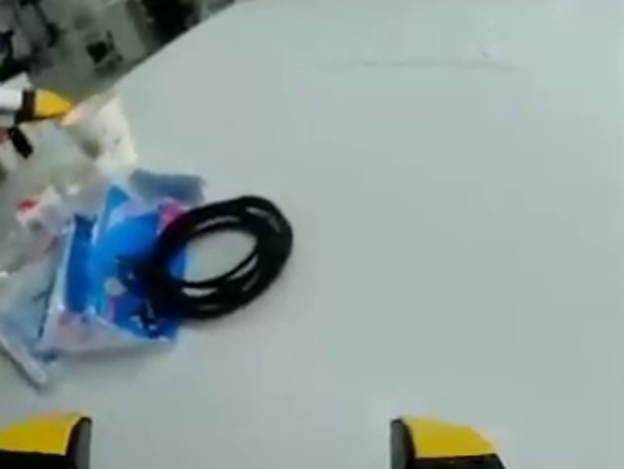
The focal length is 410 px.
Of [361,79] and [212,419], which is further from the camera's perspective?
[361,79]

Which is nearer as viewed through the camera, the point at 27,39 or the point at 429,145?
the point at 429,145

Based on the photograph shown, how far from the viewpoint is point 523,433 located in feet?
0.53

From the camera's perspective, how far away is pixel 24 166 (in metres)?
0.55

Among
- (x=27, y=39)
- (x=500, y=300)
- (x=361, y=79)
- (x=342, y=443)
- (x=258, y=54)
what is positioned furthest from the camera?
(x=27, y=39)

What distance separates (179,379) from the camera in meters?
0.22

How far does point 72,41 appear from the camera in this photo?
3.55 meters

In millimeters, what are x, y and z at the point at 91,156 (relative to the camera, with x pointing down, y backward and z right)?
(-90, -409, -249)

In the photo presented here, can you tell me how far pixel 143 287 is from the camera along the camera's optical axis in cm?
25.6

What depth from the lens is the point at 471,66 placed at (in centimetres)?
43.6

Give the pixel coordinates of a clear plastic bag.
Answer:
[35,223]

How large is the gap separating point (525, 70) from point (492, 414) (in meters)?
0.40

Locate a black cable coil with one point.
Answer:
(217, 258)

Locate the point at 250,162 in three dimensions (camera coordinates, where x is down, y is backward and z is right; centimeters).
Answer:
(-6.8, -37.8, -5.7)

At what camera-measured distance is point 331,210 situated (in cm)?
30.5

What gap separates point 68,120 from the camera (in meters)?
0.39

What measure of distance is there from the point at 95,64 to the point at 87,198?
421.7cm

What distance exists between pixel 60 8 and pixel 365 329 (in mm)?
4930

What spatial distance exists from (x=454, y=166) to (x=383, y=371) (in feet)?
0.60

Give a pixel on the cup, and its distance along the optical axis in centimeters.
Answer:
(100,129), 38.8 centimeters
